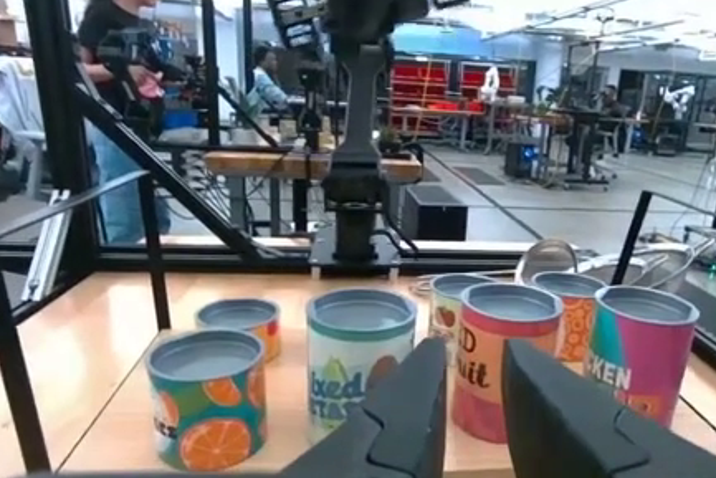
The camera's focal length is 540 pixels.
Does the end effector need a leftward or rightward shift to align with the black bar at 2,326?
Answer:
That's left.
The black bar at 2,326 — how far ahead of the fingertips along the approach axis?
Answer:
Roughly 0.12 meters ahead of the tips.
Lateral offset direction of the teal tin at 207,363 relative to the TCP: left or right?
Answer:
Left for the teal tin at 207,363.
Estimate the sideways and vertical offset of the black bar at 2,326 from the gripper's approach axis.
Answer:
Shift 0.20 meters left and 0.05 meters down.
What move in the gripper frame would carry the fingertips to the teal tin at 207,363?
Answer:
It's 0.14 meters left, 0.09 meters down and 0.17 meters forward in the gripper's frame.
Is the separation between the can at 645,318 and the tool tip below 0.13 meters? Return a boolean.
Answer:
false
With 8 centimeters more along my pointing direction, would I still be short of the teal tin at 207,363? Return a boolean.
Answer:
true
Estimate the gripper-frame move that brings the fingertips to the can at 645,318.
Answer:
The hand-frame displacement from the fingertips to the can at 645,318 is 0.13 meters right, 0.09 meters down and 0.23 meters forward.
